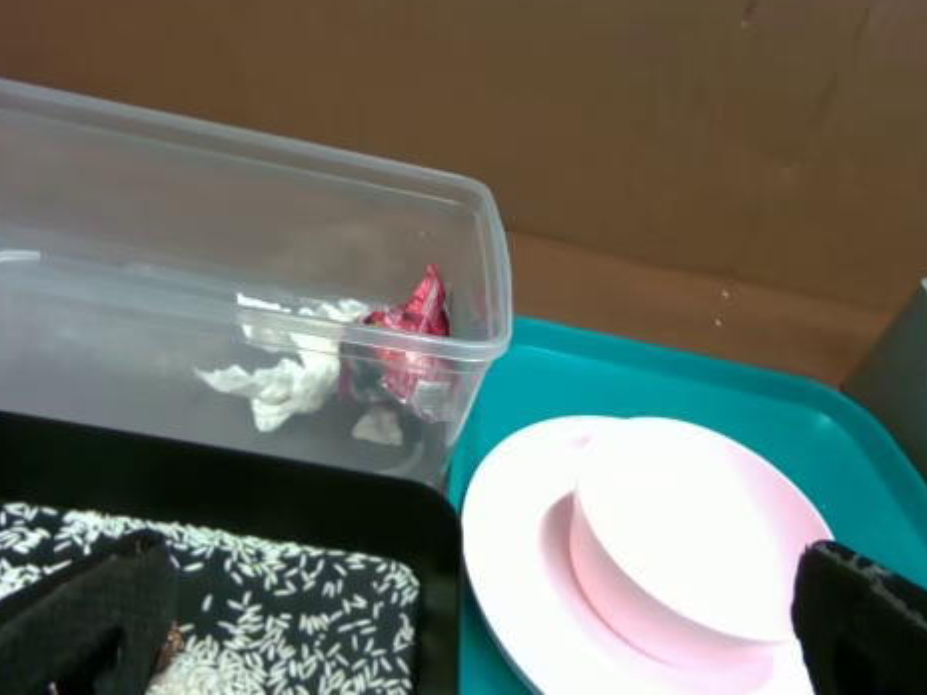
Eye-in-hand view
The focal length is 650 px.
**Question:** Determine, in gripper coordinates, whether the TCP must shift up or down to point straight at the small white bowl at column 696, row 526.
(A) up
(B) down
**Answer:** (B) down

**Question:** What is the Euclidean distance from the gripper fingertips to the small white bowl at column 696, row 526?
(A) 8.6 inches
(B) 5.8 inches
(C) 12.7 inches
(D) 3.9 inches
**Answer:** (A) 8.6 inches

